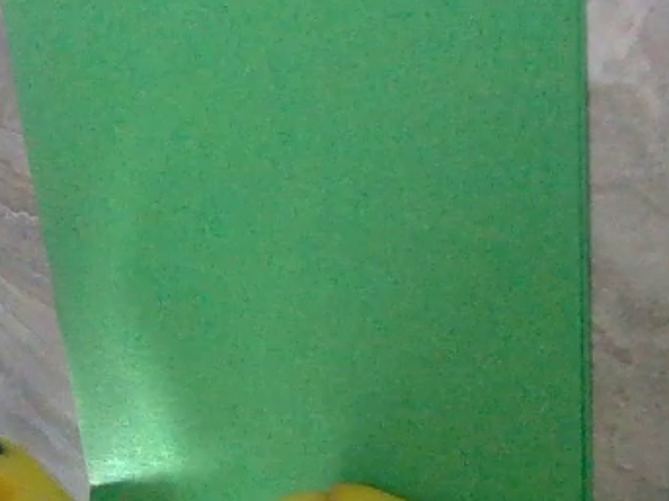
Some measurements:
- Along the viewing direction, how far away is the surface at <560, 254>? A rough figure will do.
- approx. 7 cm
- Along the viewing direction, how far away is the surface at <570, 351>? A rough figure will do.
- approx. 7 cm
- Along the viewing direction, how far away is the surface at <75, 20>? A rough figure will do.
- approx. 11 cm
- Along the viewing direction, how far away is the surface at <184, 492>? A rough figure will do.
- approx. 12 cm
- Along the viewing direction, how far away is the surface at <125, 244>? A rough figure will do.
- approx. 11 cm
